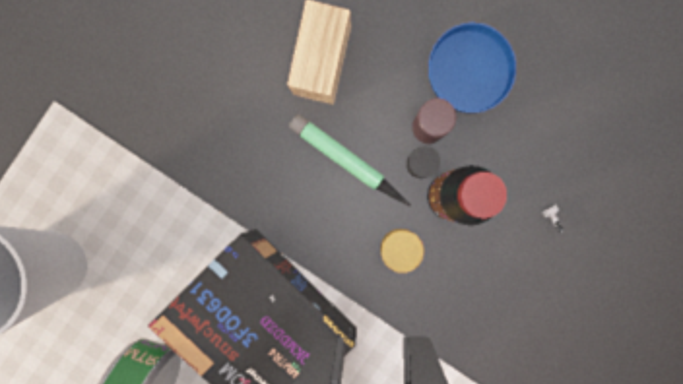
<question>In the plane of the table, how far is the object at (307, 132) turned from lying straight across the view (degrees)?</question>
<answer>36</answer>
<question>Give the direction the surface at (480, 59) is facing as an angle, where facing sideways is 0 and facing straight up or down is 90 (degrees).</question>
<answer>90</answer>
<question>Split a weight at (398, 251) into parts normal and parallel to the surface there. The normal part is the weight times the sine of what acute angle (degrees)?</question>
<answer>90</answer>
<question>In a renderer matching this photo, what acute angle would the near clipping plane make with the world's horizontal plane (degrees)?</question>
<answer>3</answer>
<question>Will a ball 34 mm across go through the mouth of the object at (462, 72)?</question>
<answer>yep</answer>
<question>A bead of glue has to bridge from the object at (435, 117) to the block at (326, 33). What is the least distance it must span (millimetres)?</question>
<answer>73</answer>
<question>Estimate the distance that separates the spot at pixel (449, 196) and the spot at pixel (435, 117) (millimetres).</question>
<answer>74</answer>
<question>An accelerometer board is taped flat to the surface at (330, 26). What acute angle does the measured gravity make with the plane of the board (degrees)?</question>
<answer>90</answer>
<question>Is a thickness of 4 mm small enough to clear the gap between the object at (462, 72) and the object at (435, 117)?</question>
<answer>yep</answer>
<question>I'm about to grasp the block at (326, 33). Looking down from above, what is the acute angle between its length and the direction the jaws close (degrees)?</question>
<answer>75</answer>
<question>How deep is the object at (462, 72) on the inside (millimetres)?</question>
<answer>13</answer>
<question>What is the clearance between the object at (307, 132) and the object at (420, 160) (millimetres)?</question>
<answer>19</answer>
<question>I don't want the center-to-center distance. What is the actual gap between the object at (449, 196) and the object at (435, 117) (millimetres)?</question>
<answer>28</answer>
